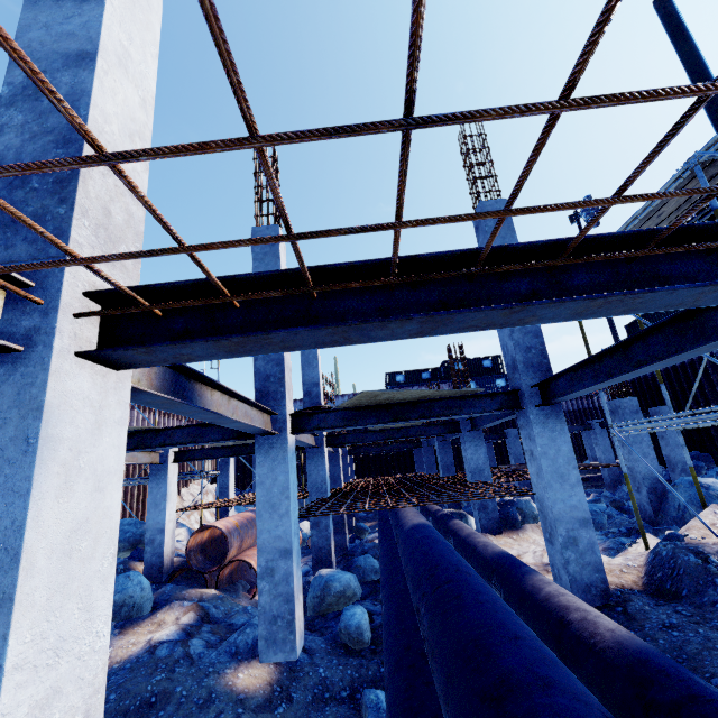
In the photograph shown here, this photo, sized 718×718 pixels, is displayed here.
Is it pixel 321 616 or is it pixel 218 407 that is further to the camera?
pixel 321 616

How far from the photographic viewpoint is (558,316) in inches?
82.1

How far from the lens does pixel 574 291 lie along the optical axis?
2049 mm

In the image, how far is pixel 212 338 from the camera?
6.24 feet

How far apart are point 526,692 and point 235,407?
14.1ft

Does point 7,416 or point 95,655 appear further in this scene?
point 95,655

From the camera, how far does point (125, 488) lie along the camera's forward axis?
1792cm

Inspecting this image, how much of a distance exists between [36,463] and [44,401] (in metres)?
0.29

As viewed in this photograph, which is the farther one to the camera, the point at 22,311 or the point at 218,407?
the point at 218,407

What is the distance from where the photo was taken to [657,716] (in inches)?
90.0

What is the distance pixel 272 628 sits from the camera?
5715mm

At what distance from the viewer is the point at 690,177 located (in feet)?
20.8

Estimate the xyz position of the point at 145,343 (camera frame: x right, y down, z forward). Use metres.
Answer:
(-1.23, -0.09, 2.07)

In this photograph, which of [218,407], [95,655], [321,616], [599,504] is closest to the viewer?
[95,655]

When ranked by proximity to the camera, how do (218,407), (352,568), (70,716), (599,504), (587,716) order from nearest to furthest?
(587,716) → (70,716) → (218,407) → (352,568) → (599,504)

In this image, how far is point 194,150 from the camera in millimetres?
1040

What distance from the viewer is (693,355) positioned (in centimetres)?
351

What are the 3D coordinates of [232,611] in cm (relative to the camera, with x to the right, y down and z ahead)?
(-293, 587, 833)

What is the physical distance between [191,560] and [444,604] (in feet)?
34.5

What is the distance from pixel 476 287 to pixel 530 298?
31 centimetres

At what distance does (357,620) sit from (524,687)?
23.0 ft

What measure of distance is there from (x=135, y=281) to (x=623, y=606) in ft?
25.0

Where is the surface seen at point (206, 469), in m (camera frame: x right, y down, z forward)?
(-11.23, 8.17, 26.53)
